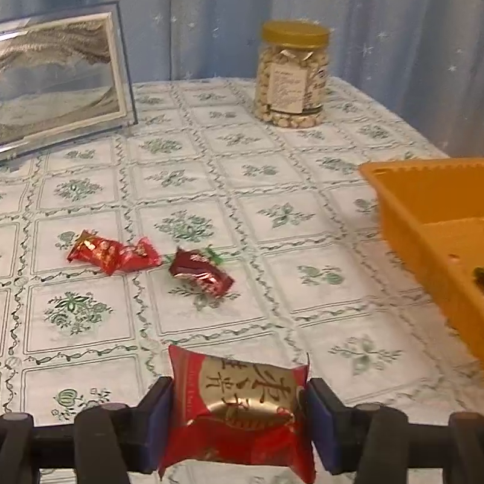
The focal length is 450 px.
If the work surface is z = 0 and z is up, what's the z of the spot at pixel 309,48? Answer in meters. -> 0.112m
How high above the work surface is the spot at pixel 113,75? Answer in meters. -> 0.074m
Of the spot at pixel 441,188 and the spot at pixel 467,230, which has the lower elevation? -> The spot at pixel 467,230
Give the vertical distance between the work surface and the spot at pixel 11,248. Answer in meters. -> 0.000m
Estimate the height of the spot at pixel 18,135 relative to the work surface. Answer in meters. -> 0.032m
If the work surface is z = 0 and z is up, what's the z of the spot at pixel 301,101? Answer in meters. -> 0.039m
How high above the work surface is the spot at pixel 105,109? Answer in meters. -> 0.034m
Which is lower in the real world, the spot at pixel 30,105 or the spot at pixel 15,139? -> The spot at pixel 15,139
